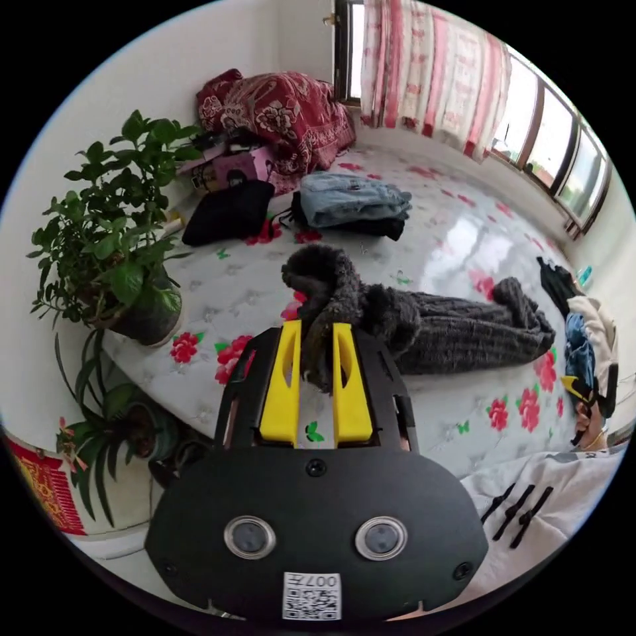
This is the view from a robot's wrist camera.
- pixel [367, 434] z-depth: 6 cm.
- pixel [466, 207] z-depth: 69 cm.
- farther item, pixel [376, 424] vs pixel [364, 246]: Pixel [364, 246].
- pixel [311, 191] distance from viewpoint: 41 cm.
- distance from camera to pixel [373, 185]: 40 cm.
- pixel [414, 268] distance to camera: 45 cm.
